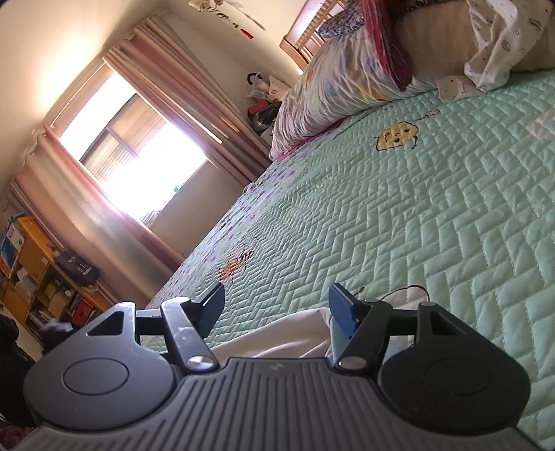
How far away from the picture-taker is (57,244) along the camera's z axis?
1.78 m

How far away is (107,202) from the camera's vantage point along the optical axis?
78.73 inches

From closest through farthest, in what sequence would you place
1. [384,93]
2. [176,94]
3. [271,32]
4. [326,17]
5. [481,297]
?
1. [481,297]
2. [384,93]
3. [326,17]
4. [271,32]
5. [176,94]

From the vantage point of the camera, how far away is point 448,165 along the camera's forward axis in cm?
21.6

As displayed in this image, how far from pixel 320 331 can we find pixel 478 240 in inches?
5.55

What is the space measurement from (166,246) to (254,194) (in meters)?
1.40

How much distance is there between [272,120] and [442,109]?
1.84 m

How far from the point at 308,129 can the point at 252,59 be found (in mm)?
1571

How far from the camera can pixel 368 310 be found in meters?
0.09

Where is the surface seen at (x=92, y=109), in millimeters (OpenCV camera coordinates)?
(-2044, -1265, 2099)

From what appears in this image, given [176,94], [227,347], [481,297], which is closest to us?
[481,297]

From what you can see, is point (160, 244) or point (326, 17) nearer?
point (326, 17)

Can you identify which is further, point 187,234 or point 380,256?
point 187,234

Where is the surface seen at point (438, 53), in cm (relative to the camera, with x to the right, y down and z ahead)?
(25.0, -26.7, 28.0)

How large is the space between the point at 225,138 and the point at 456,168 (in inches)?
85.34

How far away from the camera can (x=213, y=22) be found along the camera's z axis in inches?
65.80

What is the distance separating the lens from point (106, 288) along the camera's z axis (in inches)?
77.08

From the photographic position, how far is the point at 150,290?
80.93 inches

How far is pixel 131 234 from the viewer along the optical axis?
6.786 feet

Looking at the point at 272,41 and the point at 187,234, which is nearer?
the point at 272,41

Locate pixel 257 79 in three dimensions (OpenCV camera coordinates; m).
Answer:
(-0.185, -1.303, 2.076)

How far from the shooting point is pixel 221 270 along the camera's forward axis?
61.0cm

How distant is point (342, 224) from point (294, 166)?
0.59 metres
